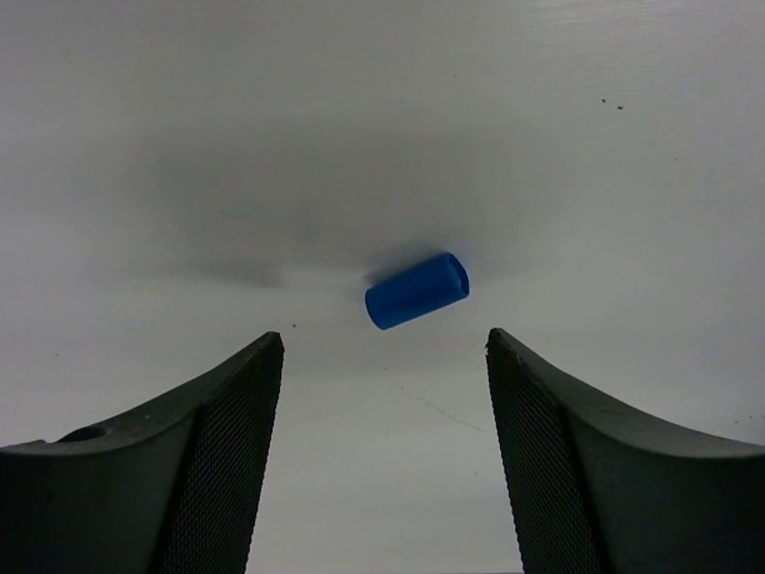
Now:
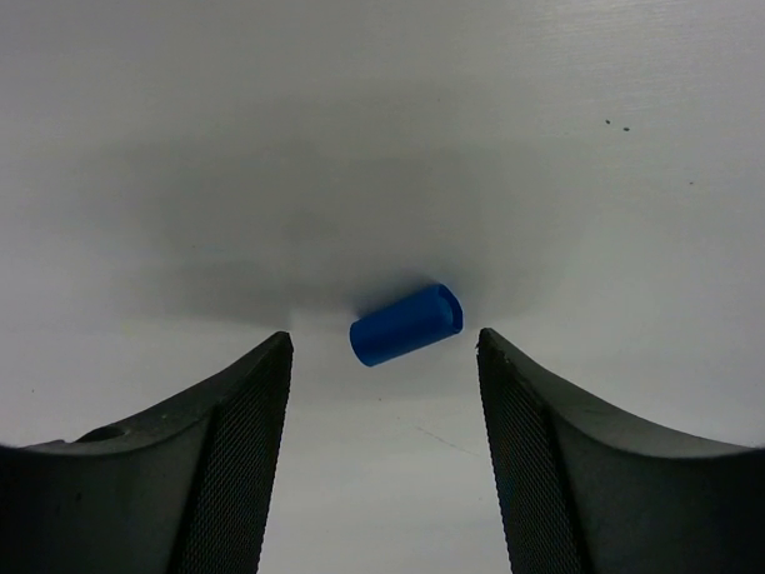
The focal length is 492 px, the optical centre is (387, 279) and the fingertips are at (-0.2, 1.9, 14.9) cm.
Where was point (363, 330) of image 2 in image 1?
[376, 297]
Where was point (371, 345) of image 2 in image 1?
[386, 310]
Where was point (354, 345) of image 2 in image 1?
[369, 310]
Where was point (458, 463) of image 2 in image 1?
[462, 439]
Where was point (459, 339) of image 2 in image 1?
[466, 304]
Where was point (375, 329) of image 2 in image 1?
[389, 295]
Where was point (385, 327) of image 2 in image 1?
[398, 293]
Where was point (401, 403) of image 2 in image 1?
[407, 371]
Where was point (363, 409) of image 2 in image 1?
[369, 377]
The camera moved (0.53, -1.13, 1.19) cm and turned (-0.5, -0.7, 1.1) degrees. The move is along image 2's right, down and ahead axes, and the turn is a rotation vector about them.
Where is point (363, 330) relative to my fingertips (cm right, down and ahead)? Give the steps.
Match in image 1: (376, 297)
Lens distortion: small
Corrected for the turn = (376, 297) rotated by (0.5, 0.7, -1.1) degrees = (382, 293)
Disparity in y = 293 - 330 = -37 px
Pixels from centre = 293 - 279 = 14 px
Depth = (focal length · move down - pixels from centre · move ahead) / disparity = (492 · (-1.13) - 14 · 1.19) / (-37) = (-555.96 - 16.66) / (-37) = -572.62 / (-37) = 15.5 cm
Right of the camera = (x - centre x) · depth / focal length = (363 - 387) · 15.5 / 492 = -0.8 cm
Down from the camera = (y - centre y) · depth / focal length = (330 - 279) · 15.5 / 492 = 1.6 cm
Offset = (right, down, depth) - fingertips = (-0.8, 1.6, 15.5) - (-0.2, 1.9, 14.9) = (-0.6, -0.3, 0.6) cm
Would the fingertips close on that exact spot? maybe
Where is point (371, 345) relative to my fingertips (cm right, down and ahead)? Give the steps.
Match in image 1: (386, 310)
Lens distortion: small
Corrected for the turn = (386, 310) rotated by (0.5, 0.7, -1.1) degrees = (393, 306)
Disparity in y = 306 - 345 = -39 px
Pixels from centre = 306 - 279 = 27 px
Depth = (focal length · move down - pixels from centre · move ahead) / disparity = (492 · (-1.13) - 27 · 1.19) / (-39) = (-555.96 - 32.13) / (-39) = -588.09 / (-39) = 15.1 cm
Right of the camera = (x - centre x) · depth / focal length = (371 - 387) · 15.1 / 492 = -0.5 cm
Down from the camera = (y - centre y) · depth / focal length = (345 - 279) · 15.1 / 492 = 2.0 cm
Offset = (right, down, depth) - fingertips = (-0.5, 2.0, 15.1) - (-0.2, 1.9, 14.9) = (-0.3, 0.1, 0.2) cm
Would the fingertips close on that exact spot? yes
